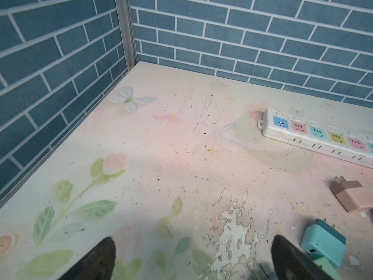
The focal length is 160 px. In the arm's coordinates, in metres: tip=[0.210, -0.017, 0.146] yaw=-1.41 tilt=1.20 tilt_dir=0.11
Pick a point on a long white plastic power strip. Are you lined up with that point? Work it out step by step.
Long white plastic power strip: at (316, 135)
Going straight down, the gripper lands at: (177, 271)
Offset right in the picture ≈ 0.290 m
Offset up in the picture ≈ 0.228 m
Picture right, in the arm's axes = (cos(yaw), sin(yaw)) = (cos(-1.41), sin(-1.41)) = (0.160, -0.987)
Picture up, in the arm's axes = (-sin(yaw), cos(yaw)) = (0.987, 0.160)
Move = offset right × picture right + offset up × picture up = 0.290 × (0.160, -0.987) + 0.228 × (0.987, 0.160) = (0.271, -0.250) m
New position = tip + move = (0.210, -0.017) + (0.271, -0.250) = (0.481, -0.267) m
Distance to move = √(0.271² + (-0.250)²) = 0.369 m
Lined up (within 0.02 m)? 0.369 ≥ 0.02, so no
